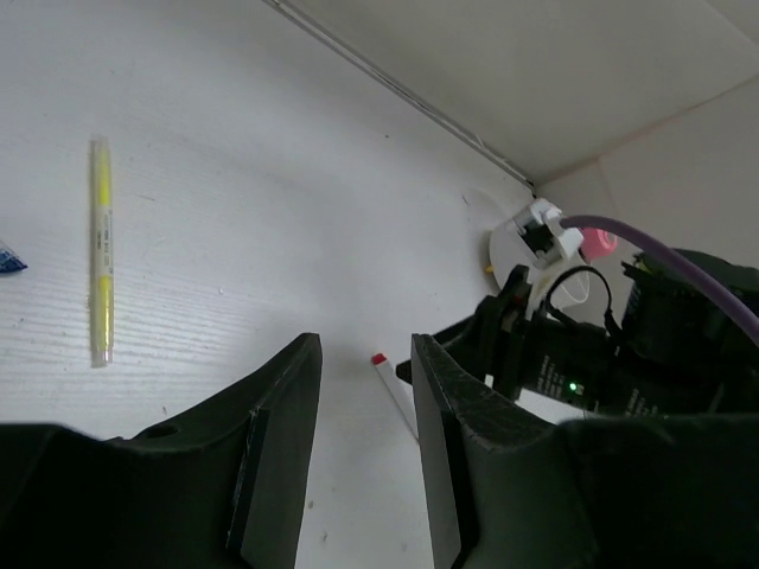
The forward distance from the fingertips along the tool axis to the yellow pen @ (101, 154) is 18.4 cm.
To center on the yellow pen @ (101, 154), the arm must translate left.
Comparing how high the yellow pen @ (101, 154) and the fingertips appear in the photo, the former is higher.
